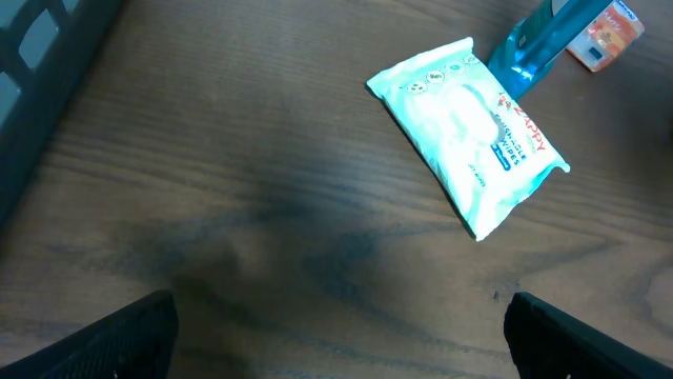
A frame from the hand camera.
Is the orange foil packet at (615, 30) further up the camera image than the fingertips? yes
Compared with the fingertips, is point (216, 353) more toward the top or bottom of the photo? bottom
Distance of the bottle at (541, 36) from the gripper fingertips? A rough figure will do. 9 in
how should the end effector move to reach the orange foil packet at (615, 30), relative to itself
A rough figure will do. 10 in to the right; 3 in up; 10 in forward
